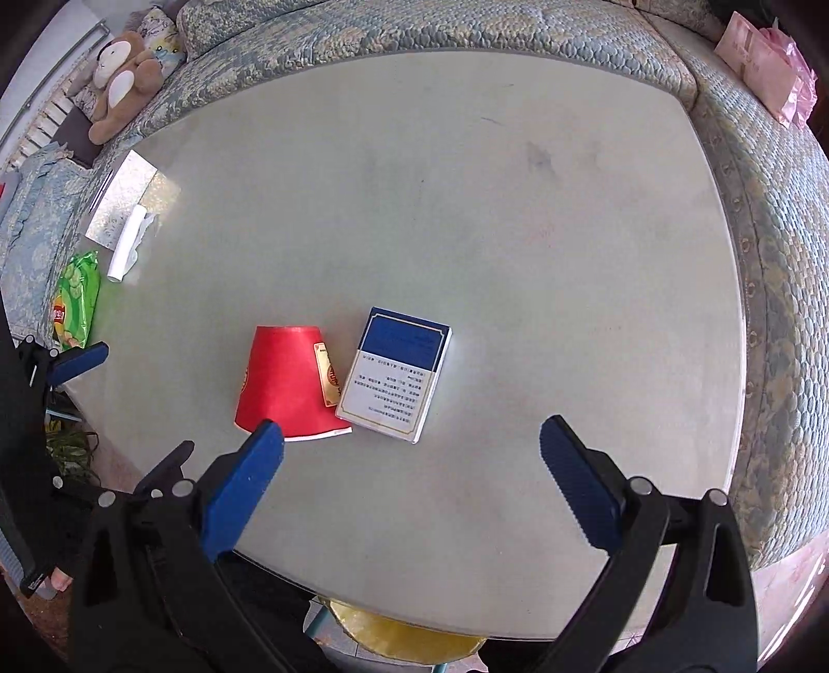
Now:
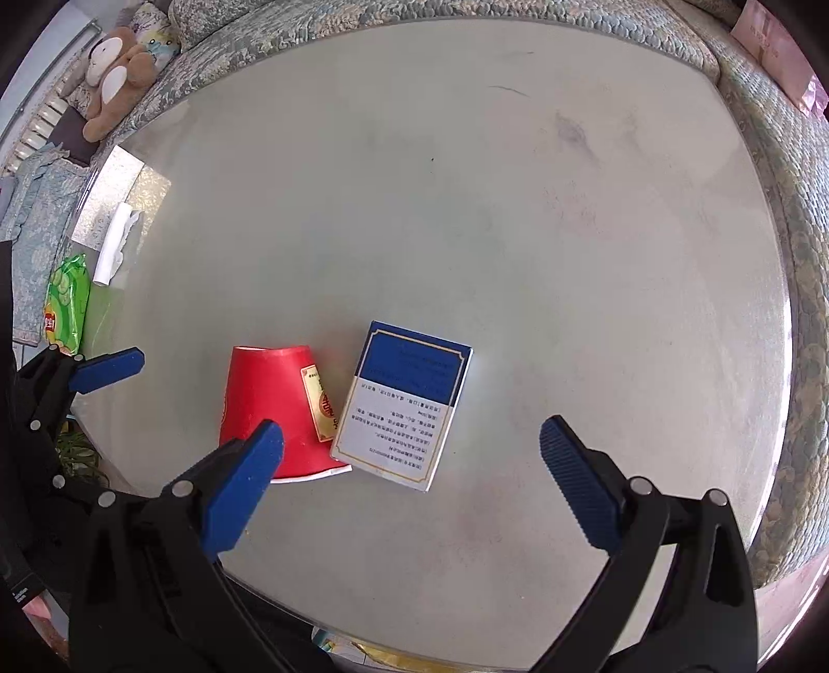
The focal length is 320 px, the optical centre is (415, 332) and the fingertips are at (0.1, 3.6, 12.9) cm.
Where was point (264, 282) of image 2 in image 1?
[277, 277]
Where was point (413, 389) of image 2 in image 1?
[404, 359]
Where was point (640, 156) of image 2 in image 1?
[600, 175]
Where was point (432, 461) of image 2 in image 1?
[418, 416]
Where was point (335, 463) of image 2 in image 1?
[339, 423]
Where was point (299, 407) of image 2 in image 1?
[310, 375]
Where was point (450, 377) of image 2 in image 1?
[433, 349]
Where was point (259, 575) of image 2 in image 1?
[263, 544]
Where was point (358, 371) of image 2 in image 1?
[360, 346]
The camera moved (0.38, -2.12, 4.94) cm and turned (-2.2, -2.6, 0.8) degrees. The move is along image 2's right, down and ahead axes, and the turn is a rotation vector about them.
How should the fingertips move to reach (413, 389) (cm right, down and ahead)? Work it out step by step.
Match in image 1: (404, 359)
Lens distortion: small
With the camera's turn undone = (404, 359) rotated by (2.2, 2.6, -0.8) degrees = (419, 347)
Shift in y = 347 - 389 = -42 px
Pixels from centre = 347 - 332 = 15 px
Depth = (focal length * move down - pixels from centre * move ahead) / shift = (320 * (-2.12) - 15 * 4.94) / (-42) = (-678.4 - 74.1) / (-42) = -752.5 / (-42) = 17.9 cm
Right of the camera = (x - centre x) * depth / focal length = (413 - 415) * 17.9 / 320 = -0.1 cm
Down from the camera = (y - centre y) * depth / focal length = (389 - 332) * 17.9 / 320 = 3.2 cm
From the fingertips = (right, down, depth) - fingertips = (-0.1, 3.2, 17.9) - (0.1, 3.6, 12.9) = (-0.2, -0.4, 5.0) cm
Is that point where the fingertips would close? no
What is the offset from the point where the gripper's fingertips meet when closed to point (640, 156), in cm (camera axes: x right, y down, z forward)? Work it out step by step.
Match in image 1: (600, 175)
Lens distortion: too large to triangulate
Depth ~ 18.1 cm
Right of the camera ~ 18.3 cm
Down from the camera ~ -14.4 cm
From the fingertips = (right, down, depth) - fingertips = (18.3, -14.4, 18.1) - (0.1, 3.6, 12.9) = (18.2, -18.0, 5.2) cm
Is that point where the fingertips would close? no
